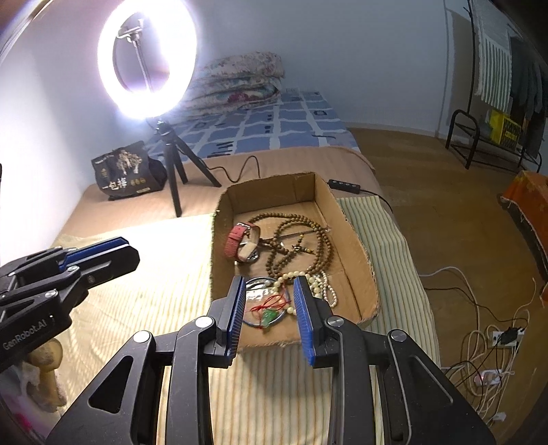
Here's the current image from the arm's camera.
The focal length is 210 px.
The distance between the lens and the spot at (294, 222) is 35.0 cm.
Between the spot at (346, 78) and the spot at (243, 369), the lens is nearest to the spot at (243, 369).
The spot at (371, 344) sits 6.5 cm from the camera.
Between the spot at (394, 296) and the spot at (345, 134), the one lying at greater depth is the spot at (345, 134).
